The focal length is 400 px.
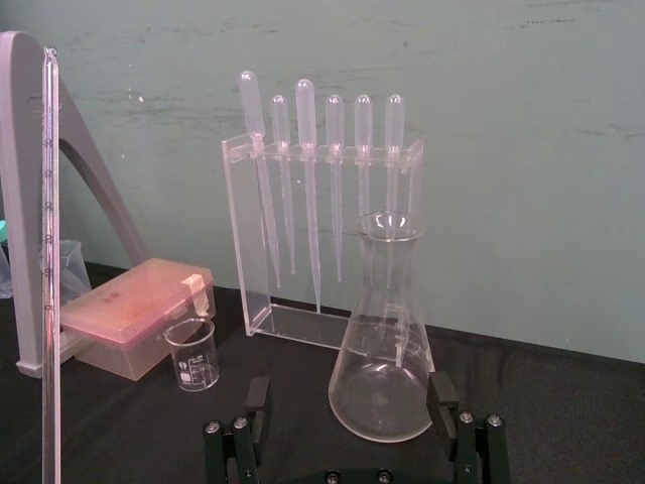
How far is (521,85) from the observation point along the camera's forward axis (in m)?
0.501

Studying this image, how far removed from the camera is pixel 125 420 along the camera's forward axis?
0.996 ft

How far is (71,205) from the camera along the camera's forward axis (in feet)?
3.062

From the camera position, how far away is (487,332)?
0.657 m

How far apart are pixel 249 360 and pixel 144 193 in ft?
1.970

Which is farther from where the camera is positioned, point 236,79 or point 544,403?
point 236,79

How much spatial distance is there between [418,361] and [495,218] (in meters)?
0.371

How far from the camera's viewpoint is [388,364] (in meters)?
0.286

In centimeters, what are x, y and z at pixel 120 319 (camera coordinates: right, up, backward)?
(-17.6, -6.0, -33.6)

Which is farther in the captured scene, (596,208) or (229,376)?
(596,208)

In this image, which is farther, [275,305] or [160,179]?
[160,179]

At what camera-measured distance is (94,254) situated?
3.205ft

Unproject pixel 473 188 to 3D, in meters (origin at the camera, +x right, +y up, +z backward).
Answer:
(0.213, 0.088, -0.574)

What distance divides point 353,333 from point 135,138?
2.266 ft

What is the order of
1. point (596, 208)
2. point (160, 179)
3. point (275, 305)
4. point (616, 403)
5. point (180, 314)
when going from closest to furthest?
point (616, 403), point (180, 314), point (275, 305), point (596, 208), point (160, 179)

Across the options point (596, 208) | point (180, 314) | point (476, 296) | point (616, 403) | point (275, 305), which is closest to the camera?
point (616, 403)

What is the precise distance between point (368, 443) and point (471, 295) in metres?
0.421

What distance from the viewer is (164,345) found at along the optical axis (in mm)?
364

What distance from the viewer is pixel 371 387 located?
287 mm

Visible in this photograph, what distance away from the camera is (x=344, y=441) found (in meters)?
0.281

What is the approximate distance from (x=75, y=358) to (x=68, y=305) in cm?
5.5

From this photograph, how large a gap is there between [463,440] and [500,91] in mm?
494

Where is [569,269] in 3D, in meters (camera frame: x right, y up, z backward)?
(0.351, -0.031, -0.568)
